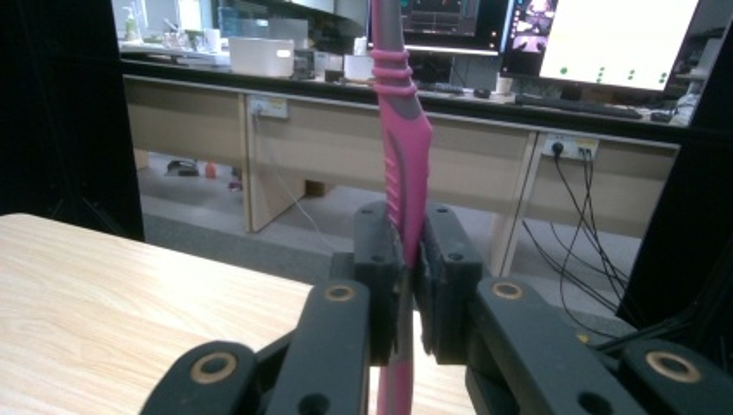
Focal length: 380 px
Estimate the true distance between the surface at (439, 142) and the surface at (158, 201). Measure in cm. About 159 centimetres apart.
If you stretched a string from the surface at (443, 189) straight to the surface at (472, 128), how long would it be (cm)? About 26 centimetres apart.
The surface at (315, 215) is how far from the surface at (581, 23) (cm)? Roughly 147 centimetres in a straight line.
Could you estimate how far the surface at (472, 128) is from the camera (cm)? Maybe 138 centimetres.
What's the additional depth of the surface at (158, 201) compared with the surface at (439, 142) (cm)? The gap is 65 centimetres.
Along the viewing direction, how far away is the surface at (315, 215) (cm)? The depth is 206 centimetres.
